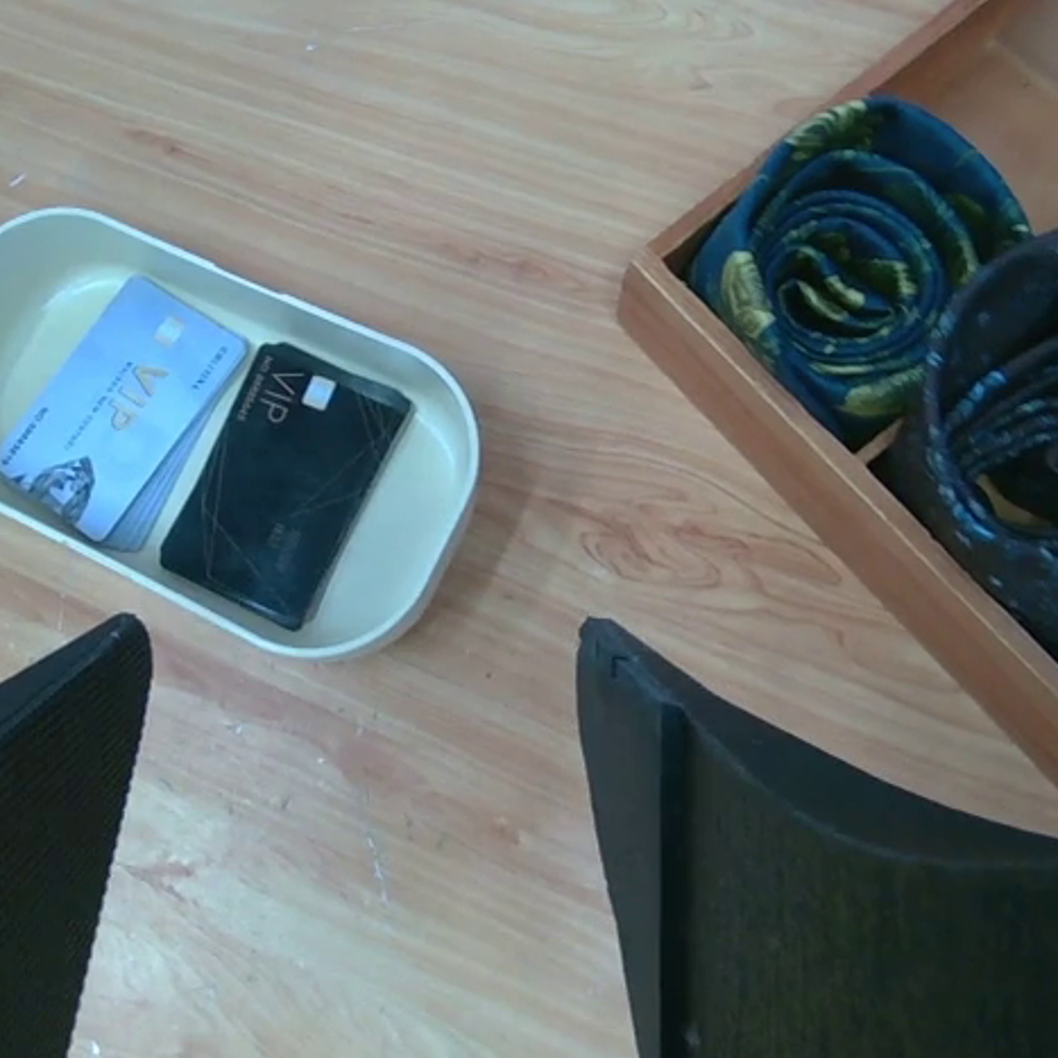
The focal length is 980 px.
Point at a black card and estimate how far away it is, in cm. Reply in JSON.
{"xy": [266, 519], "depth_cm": 32.8}
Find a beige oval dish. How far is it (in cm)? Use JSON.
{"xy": [39, 277], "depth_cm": 35.0}
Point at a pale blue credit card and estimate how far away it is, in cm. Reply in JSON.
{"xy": [152, 361], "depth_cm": 34.5}
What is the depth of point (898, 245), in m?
0.29
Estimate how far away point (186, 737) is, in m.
0.33
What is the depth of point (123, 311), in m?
0.35
